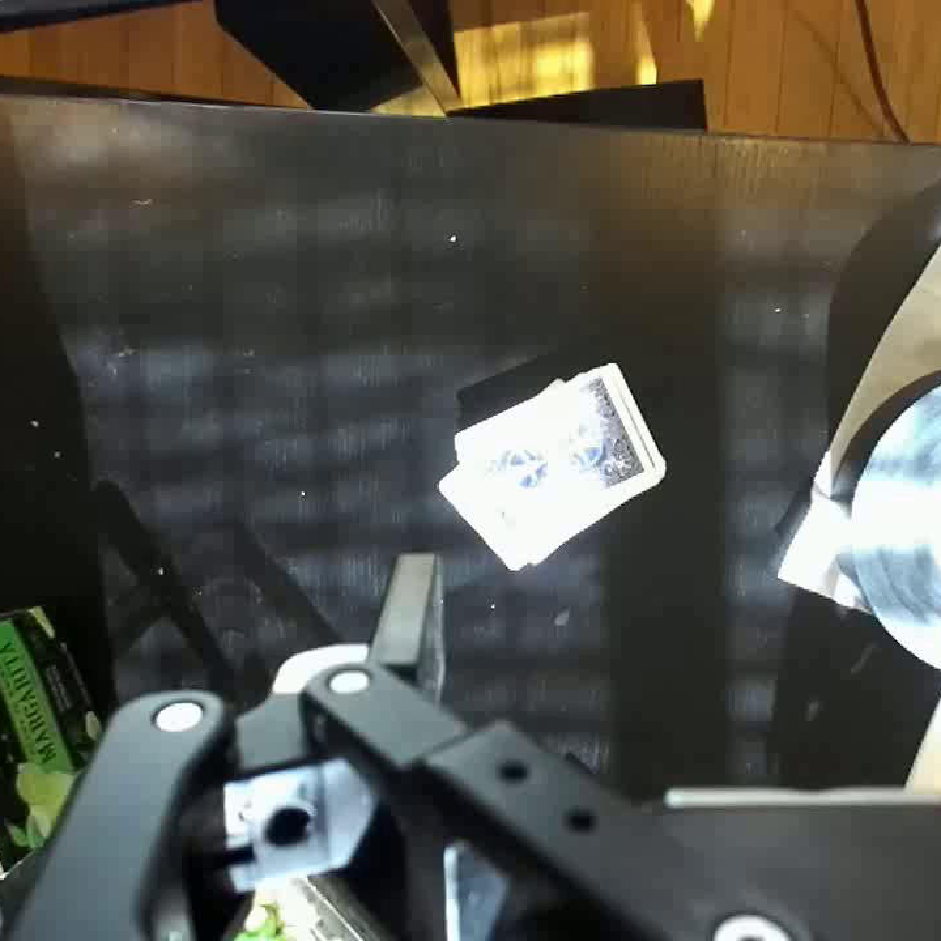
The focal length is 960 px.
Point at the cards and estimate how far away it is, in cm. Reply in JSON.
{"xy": [550, 471], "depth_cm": 51.0}
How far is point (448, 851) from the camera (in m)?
0.093
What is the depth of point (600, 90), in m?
1.285
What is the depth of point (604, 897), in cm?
7.4
